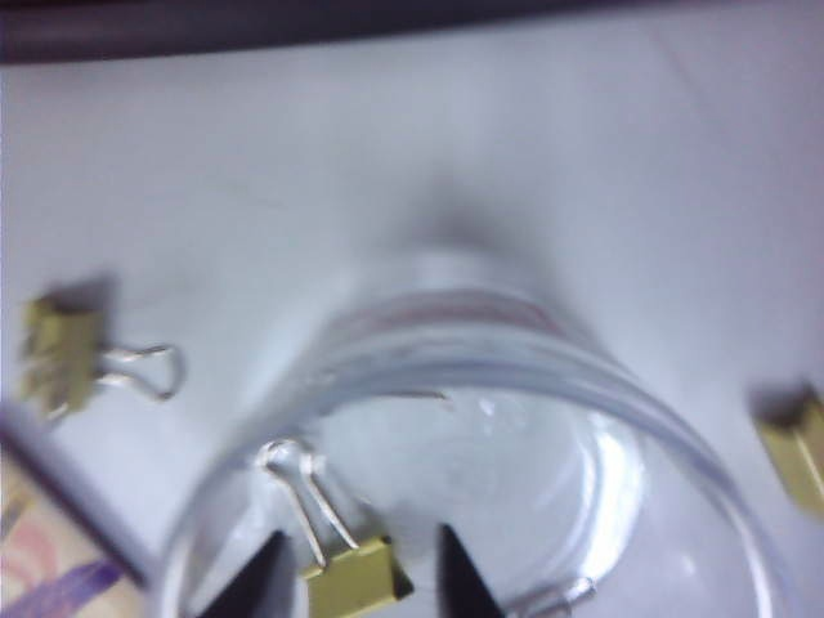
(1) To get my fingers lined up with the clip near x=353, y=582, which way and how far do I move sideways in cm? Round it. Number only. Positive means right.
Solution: -1
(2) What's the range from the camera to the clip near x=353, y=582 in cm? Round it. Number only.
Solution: 15
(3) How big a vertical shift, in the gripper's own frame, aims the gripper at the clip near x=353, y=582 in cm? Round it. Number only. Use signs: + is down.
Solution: 5
